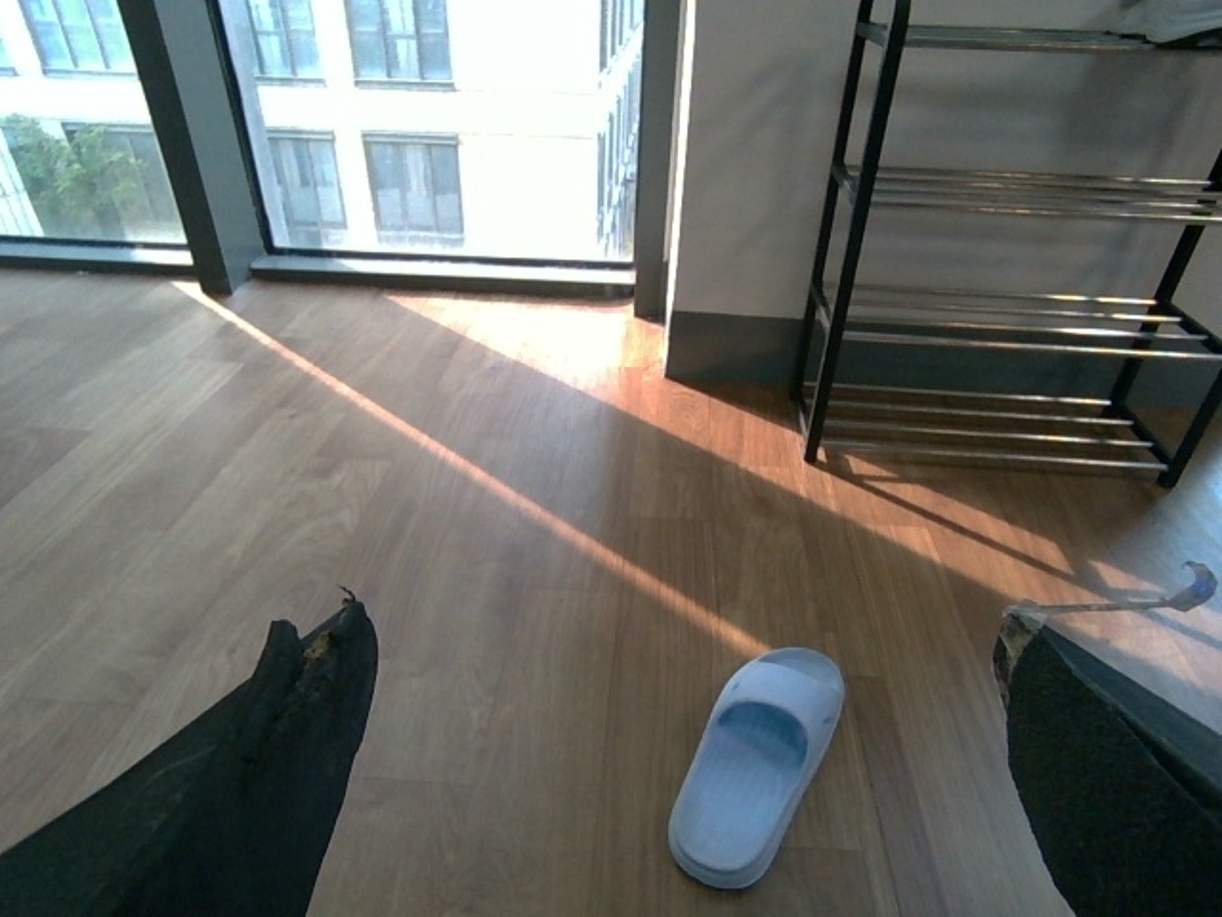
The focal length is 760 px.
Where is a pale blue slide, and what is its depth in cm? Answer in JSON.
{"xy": [774, 717], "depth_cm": 65.0}
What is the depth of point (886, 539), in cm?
88.8
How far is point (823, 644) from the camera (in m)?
0.754
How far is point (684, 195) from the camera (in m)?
1.153
